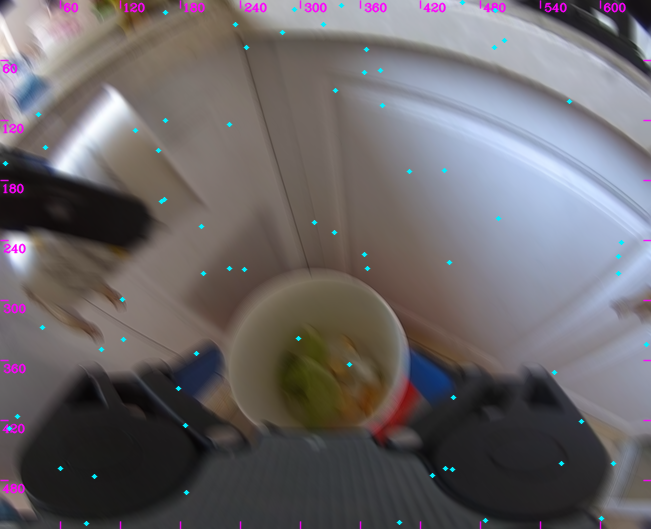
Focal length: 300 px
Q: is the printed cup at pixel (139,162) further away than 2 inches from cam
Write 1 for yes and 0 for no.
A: 1
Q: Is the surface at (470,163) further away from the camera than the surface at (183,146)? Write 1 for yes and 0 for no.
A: 0
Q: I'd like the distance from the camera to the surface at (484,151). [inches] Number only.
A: 10.5
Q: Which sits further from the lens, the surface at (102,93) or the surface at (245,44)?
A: surface at (245,44)
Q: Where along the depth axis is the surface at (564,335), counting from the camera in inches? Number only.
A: 15.2
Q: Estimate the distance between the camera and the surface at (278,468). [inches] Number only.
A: 1.9
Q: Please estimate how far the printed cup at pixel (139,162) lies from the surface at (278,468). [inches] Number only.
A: 4.0
